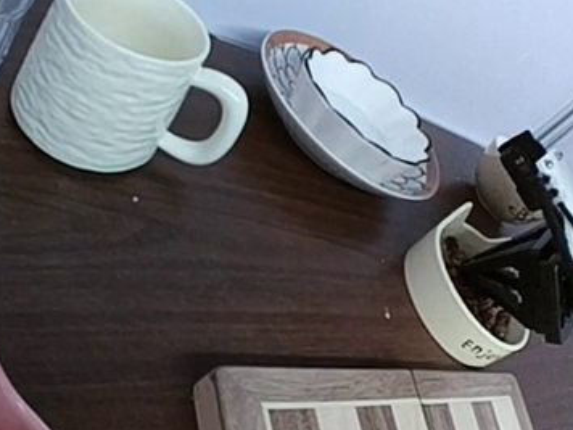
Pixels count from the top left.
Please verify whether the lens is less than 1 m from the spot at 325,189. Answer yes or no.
yes
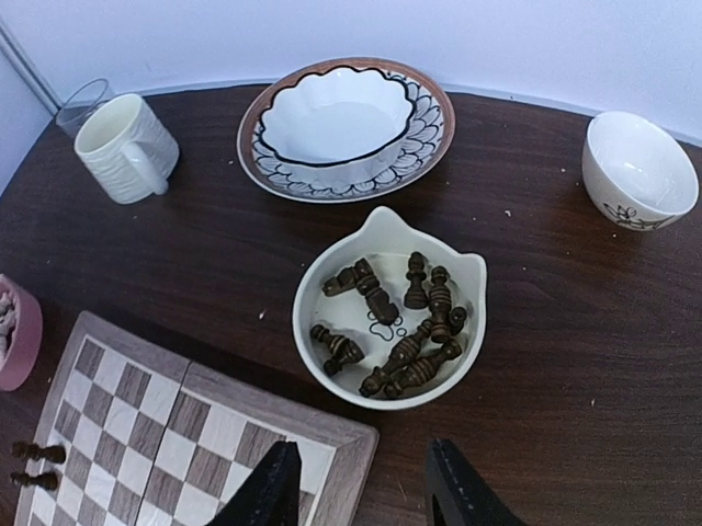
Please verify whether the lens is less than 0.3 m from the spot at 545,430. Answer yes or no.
yes
